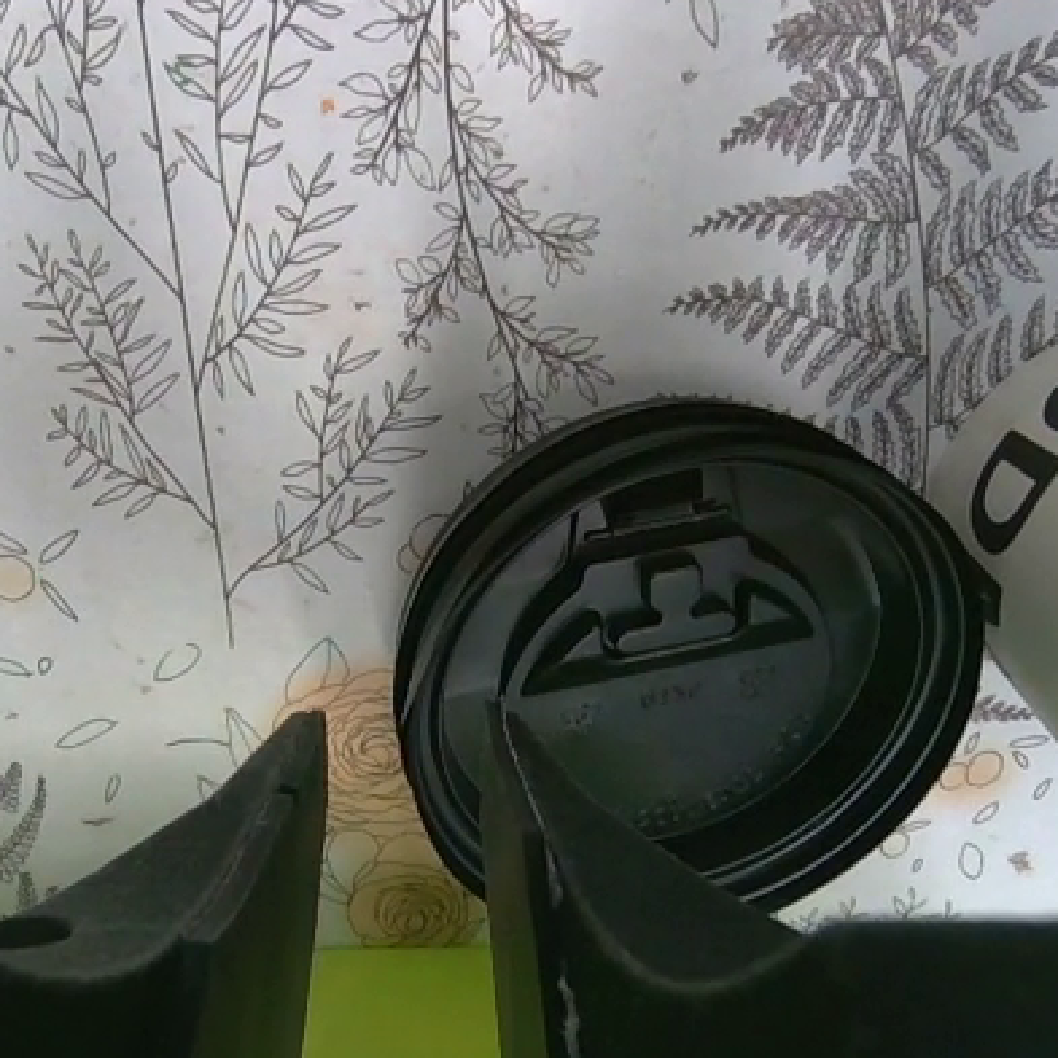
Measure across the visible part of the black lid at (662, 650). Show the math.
True size ≈ 9.5 cm
Edges: (398, 638), (979, 665)
Size in pixels = sqrt((979 - 398)^2 + (665 - 638)^2) = 582 px
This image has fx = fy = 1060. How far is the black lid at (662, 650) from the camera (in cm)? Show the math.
Distance = focal length * true size / size in pixels = 1060 * 9.5 / 582 = 17.3 cm
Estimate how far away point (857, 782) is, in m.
0.183
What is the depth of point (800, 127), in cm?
16.1
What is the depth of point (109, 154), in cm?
15.9
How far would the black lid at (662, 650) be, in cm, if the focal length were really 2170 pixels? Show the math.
Distance = focal length * true size / size in pixels = 2170 * 9.5 / 582 = 35.4 cm
